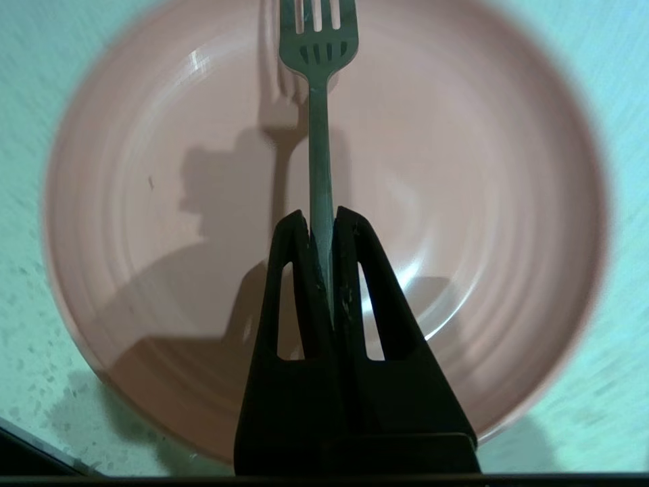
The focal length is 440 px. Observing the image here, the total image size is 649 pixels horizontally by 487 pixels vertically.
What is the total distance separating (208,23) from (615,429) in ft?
0.708

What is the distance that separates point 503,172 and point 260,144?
0.308 feet

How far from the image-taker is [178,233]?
16.5cm

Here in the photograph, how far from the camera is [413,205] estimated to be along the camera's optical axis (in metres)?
0.172

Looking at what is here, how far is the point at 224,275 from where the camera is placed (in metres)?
0.162

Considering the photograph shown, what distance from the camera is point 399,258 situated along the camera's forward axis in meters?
0.167

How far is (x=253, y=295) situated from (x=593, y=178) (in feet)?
0.414

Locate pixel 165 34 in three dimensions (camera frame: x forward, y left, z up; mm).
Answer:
(175, 65, 85)

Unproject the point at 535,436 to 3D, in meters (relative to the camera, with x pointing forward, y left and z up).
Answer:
(0.156, -0.072, -0.066)

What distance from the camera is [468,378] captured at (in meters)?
0.150

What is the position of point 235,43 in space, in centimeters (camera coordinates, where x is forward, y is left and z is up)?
(18.3, 3.8, 8.4)

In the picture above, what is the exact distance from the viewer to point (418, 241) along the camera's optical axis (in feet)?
0.554

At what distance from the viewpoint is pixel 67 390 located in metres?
0.151

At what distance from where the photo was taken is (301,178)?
0.174 m

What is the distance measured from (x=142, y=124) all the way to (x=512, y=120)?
145 mm

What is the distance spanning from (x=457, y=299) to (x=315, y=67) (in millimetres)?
96

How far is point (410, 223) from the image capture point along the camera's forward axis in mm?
170

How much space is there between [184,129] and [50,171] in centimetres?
5.3
